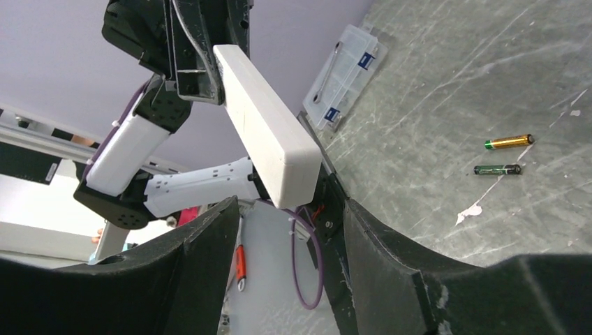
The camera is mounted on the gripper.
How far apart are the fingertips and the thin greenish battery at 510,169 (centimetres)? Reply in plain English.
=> Roughly 26.2 cm.
